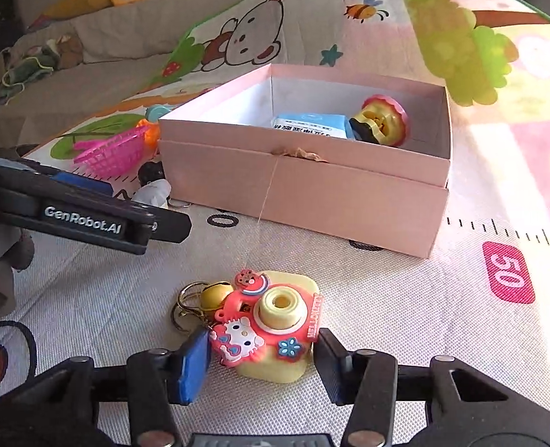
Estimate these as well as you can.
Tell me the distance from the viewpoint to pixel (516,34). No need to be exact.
roughly 0.39 m
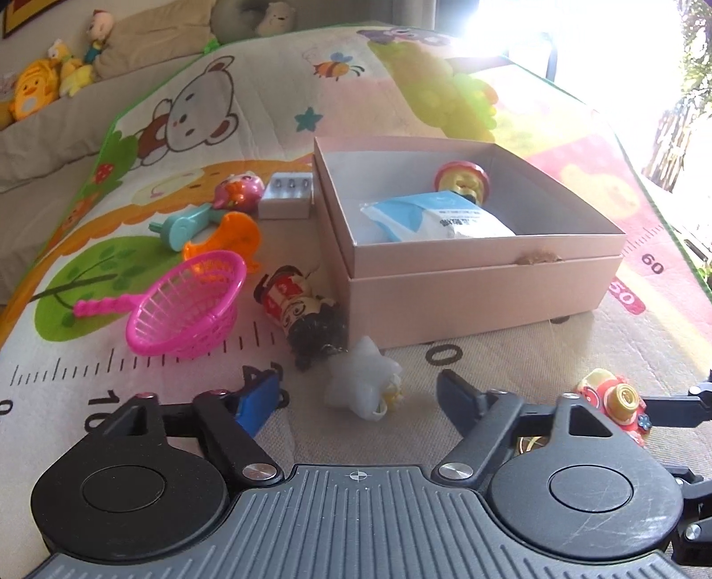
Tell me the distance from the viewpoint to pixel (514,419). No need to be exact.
roughly 0.08 m
